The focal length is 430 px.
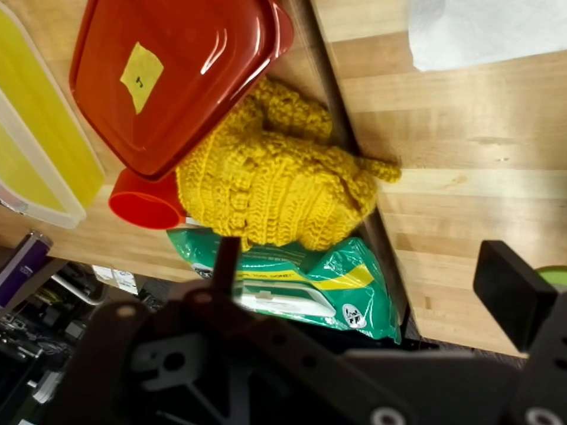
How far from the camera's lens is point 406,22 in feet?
0.754

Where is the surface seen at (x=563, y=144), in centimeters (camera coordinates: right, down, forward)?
(16.3, -3.9, 25.3)

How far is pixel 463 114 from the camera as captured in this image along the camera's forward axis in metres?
0.261

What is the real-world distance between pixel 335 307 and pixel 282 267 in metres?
0.066

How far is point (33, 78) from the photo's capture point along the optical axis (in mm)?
355

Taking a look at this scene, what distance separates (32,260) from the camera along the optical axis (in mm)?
779

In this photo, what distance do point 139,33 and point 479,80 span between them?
0.677 feet

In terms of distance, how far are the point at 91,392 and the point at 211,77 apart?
8.44 inches

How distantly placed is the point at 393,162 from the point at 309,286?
0.157 metres

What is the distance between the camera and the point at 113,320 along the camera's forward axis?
10.3 centimetres

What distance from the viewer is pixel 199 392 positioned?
4.43 inches

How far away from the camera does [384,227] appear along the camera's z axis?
38.4 centimetres

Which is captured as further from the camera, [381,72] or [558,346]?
[381,72]

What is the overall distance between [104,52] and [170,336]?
0.863 ft

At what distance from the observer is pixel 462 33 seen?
0.736 feet

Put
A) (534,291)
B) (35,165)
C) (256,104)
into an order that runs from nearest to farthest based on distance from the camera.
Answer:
(534,291), (256,104), (35,165)

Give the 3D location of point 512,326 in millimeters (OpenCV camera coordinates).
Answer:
(72, 36, 137)

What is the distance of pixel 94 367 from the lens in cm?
8.9

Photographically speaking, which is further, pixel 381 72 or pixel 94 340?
pixel 381 72

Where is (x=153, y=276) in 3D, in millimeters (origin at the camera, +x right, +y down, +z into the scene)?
(-219, 108, 729)

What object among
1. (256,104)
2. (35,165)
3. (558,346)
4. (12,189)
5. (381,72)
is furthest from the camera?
(12,189)

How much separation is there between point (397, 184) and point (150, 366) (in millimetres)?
257

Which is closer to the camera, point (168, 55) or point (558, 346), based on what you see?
point (558, 346)
